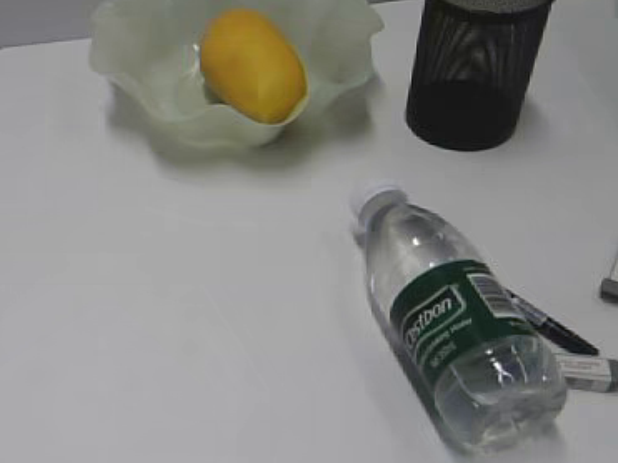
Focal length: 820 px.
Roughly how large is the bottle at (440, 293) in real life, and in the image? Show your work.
Physical size ≈ 16.4 cm
Edge pixels: (377, 185), (524, 435)
Apparent size = √((524 - 377)² + (435 - 185)²) = 290 px
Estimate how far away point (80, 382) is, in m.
0.45
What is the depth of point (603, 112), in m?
0.60
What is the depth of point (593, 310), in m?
0.47
